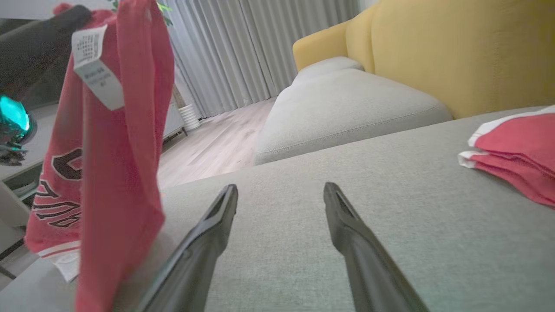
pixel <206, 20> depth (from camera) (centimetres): 326.1
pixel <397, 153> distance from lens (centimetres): 30.9
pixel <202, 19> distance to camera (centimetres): 326.3
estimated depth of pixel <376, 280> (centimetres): 6.1
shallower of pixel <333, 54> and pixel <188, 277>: pixel <188, 277>
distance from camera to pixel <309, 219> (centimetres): 23.9
